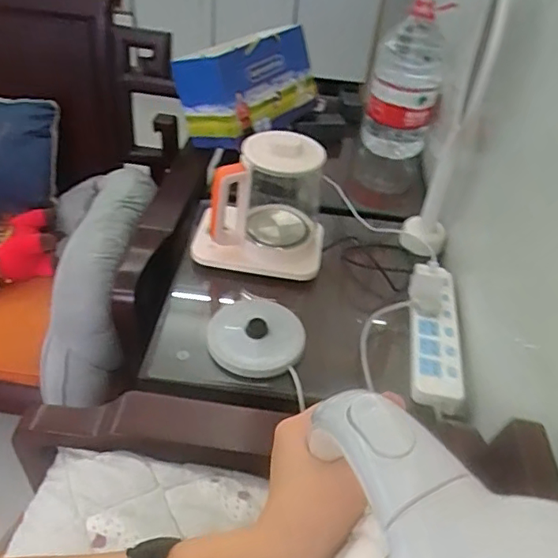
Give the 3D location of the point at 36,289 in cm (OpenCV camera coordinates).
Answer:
(-55.1, 2.3, 122.9)

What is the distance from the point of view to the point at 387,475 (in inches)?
8.00

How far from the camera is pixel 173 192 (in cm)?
120.0

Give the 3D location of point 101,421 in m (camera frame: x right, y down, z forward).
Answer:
(-0.245, 0.196, 0.745)

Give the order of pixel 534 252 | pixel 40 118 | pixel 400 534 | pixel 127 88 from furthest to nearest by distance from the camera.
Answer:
pixel 127 88 → pixel 40 118 → pixel 534 252 → pixel 400 534

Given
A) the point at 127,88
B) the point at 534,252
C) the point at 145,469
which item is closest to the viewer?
the point at 145,469

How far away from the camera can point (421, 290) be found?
928 mm

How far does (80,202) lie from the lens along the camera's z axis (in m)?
1.320

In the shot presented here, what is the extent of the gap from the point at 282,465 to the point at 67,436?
0.533 m

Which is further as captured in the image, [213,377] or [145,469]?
[213,377]

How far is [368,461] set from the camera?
21.0 cm

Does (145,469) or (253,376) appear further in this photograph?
(253,376)

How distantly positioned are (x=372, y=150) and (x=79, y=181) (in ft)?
2.453

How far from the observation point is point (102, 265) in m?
1.005

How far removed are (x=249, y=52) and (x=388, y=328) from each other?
2.240 ft

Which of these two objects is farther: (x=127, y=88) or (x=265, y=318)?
(x=127, y=88)

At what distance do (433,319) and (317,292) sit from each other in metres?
0.230

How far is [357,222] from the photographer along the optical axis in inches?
45.43

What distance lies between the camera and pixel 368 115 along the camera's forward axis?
135.7 centimetres

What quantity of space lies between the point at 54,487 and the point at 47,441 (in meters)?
0.066

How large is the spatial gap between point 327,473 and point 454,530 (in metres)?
0.109

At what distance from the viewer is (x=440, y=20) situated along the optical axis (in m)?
1.192

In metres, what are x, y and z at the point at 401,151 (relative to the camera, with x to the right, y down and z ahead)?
(0.304, -0.318, 1.363)
